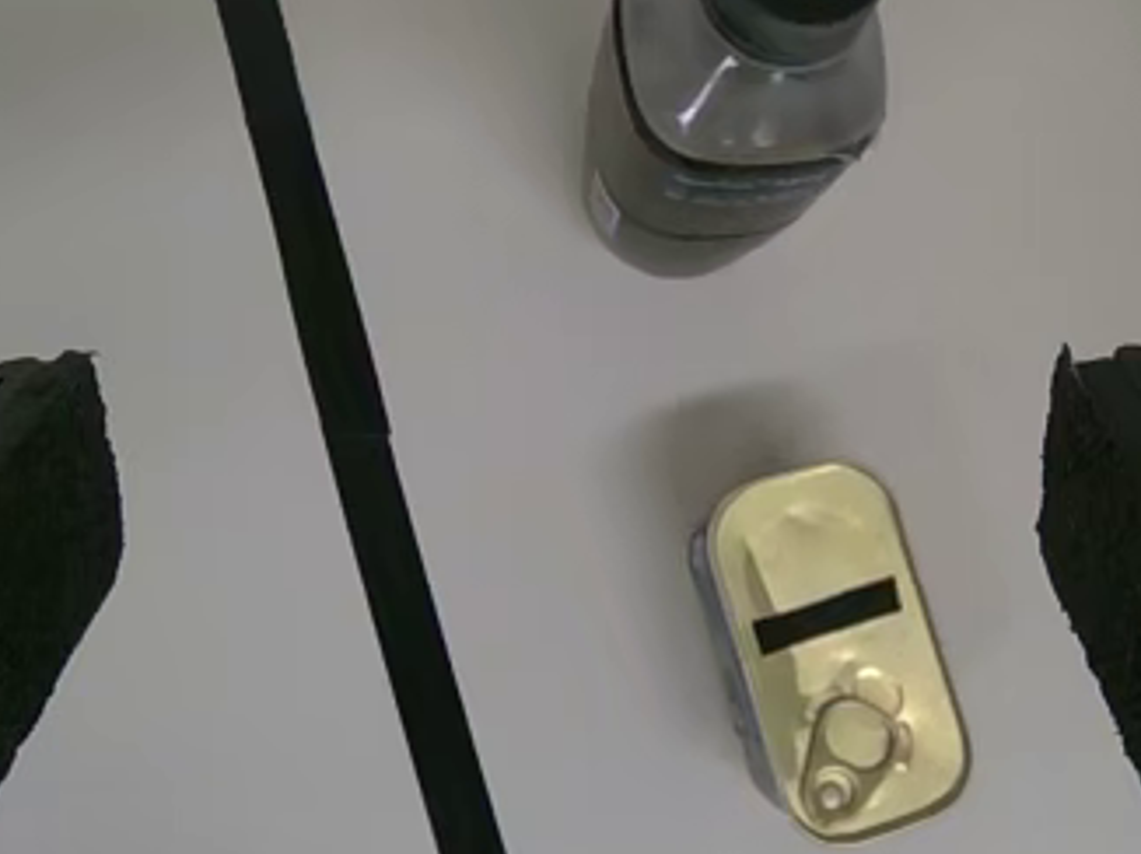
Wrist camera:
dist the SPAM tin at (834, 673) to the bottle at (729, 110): 16.1 centimetres
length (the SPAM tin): 9.9 centimetres
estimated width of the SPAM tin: 5.8 centimetres
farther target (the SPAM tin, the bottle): The SPAM tin
